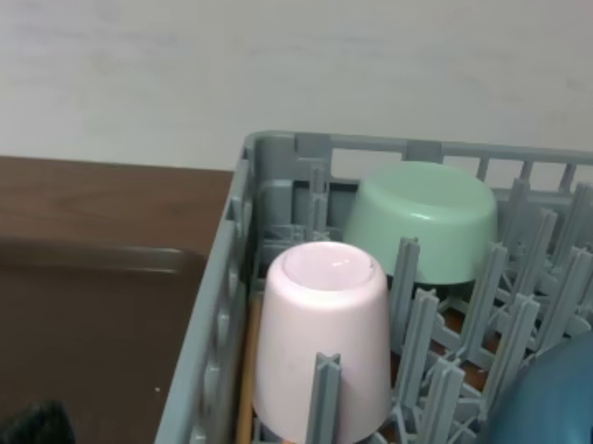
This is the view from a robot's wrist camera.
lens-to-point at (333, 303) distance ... 24 cm
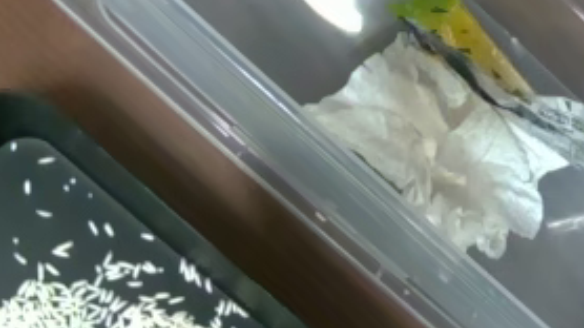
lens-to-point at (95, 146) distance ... 29 cm
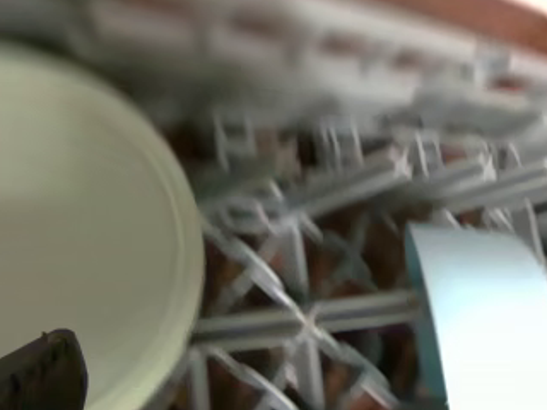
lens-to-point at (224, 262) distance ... 25 cm
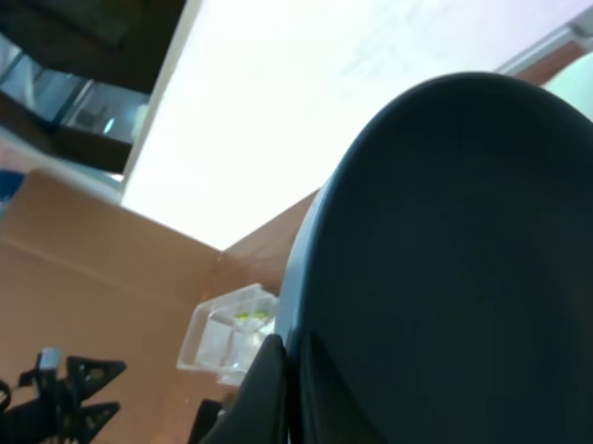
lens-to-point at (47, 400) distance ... 52 cm
